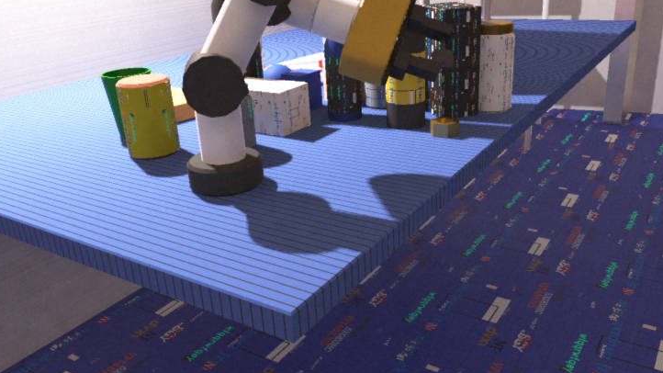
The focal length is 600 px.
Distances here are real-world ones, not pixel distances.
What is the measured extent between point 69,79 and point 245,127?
0.777m

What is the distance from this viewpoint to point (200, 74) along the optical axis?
25.98 inches

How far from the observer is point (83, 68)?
1439mm

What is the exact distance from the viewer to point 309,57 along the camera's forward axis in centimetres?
147.9

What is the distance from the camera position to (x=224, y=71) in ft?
2.176

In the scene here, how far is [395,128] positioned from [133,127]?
0.384m

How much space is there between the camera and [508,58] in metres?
0.933

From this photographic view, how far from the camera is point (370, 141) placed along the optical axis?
872 mm

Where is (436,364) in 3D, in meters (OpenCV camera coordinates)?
(0.232, 0.392, 1.330)

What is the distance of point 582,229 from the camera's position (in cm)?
187.9

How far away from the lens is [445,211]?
6.744 feet

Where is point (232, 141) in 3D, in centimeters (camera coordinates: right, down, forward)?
(-11.7, -5.3, 70.9)

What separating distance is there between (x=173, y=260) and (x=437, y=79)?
54.5 centimetres

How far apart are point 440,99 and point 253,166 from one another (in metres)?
0.368

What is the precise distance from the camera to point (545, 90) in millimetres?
1088

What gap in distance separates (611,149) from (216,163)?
2.244 m

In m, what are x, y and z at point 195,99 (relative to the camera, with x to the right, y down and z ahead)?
(-0.153, -0.097, 0.669)
